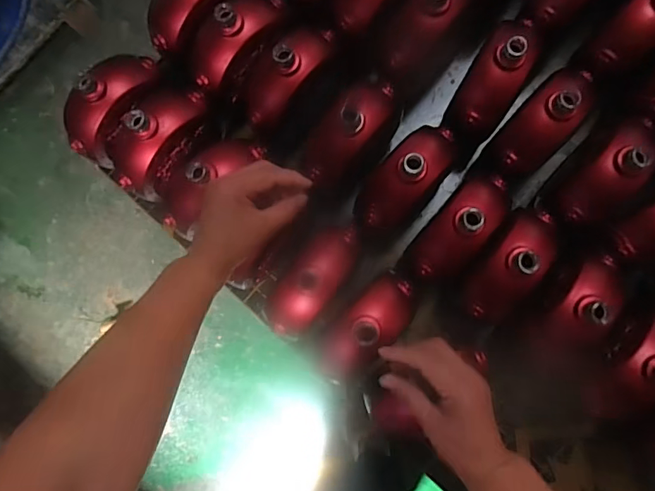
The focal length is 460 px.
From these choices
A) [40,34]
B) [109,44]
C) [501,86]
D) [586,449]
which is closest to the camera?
[501,86]

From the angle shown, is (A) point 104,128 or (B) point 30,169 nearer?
(A) point 104,128

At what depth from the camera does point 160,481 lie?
3.457 ft

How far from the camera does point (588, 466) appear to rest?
1.803 feet

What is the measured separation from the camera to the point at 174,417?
108.4 cm

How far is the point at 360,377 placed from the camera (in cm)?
46.7

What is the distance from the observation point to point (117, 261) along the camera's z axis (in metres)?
1.13

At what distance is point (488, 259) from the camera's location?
18.47 inches

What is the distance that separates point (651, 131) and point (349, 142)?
323mm

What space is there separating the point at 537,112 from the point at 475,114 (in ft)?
0.20

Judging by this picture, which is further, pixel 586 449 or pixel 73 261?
pixel 73 261

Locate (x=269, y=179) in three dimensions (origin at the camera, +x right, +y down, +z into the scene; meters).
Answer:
(-0.054, -0.061, 0.425)

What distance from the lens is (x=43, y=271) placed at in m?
1.16

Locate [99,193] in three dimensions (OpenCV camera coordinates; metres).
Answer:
(-0.561, -0.127, 1.133)

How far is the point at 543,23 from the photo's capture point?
1.697ft

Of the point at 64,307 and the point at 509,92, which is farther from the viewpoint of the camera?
the point at 64,307

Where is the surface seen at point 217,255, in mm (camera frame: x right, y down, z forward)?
(-97, 9, 408)

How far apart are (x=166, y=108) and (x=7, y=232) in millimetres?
887

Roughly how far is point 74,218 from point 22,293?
222 mm

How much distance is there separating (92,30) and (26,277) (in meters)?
0.65

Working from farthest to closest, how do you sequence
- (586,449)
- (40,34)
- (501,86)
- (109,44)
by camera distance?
(109,44)
(40,34)
(586,449)
(501,86)

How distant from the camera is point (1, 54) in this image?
1.04 meters

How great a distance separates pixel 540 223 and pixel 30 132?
1.24 m
